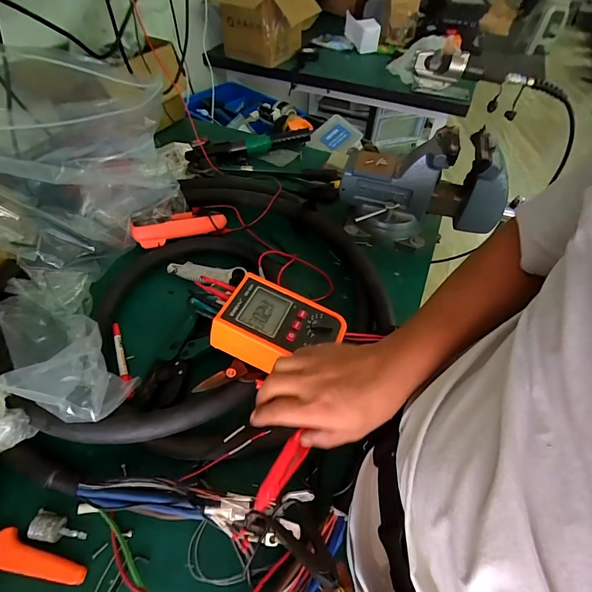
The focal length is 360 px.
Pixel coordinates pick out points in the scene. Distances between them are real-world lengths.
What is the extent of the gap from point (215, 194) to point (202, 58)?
71.3 cm

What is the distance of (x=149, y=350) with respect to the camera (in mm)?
551

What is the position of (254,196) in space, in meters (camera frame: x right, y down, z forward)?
(-0.087, -0.210, 0.752)

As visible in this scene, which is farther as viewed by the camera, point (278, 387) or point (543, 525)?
point (278, 387)

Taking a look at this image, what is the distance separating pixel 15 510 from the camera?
40.8cm

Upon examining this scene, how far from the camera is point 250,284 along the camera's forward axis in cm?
48.4

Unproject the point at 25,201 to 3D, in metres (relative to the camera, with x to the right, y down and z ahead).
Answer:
(-0.371, -0.130, 0.488)

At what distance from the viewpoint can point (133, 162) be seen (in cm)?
61.6

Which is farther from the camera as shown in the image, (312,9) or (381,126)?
(381,126)

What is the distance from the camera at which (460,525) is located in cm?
22.7

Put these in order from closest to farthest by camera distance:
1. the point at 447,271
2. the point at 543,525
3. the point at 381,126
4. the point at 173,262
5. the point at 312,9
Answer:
the point at 543,525, the point at 173,262, the point at 312,9, the point at 447,271, the point at 381,126

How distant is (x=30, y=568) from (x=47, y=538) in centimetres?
2.6

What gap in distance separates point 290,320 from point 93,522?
12.84 inches

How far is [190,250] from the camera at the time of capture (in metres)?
0.670

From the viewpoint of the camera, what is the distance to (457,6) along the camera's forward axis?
52.54 inches

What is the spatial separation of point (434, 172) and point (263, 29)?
919mm

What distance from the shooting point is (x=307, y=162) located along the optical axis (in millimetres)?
918

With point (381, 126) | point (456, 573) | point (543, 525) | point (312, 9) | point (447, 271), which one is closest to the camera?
point (543, 525)

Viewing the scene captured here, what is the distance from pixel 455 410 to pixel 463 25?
1677mm

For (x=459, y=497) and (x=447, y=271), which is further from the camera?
(x=447, y=271)

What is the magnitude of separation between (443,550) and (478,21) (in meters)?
1.862

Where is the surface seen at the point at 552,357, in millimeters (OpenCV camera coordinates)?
(148, 36, 205)

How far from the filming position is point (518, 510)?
198 millimetres
